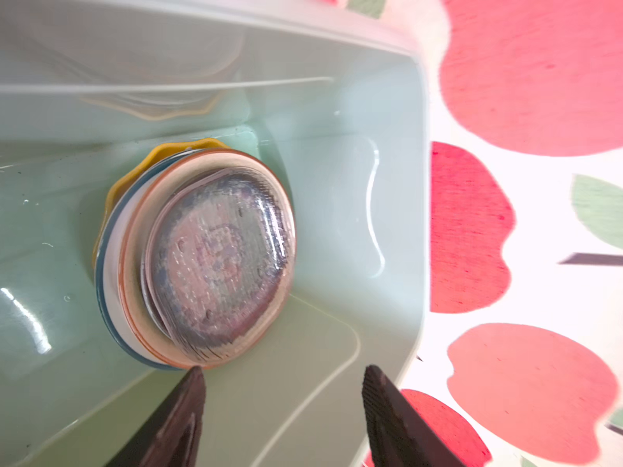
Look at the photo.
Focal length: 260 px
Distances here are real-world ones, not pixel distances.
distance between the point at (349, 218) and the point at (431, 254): 4 inches
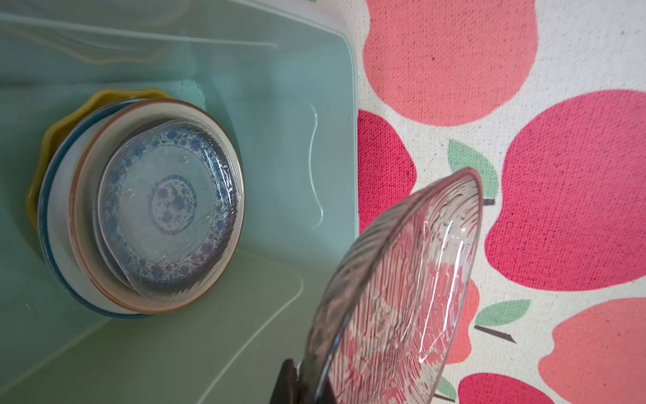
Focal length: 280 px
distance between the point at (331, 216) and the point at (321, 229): 1 inch
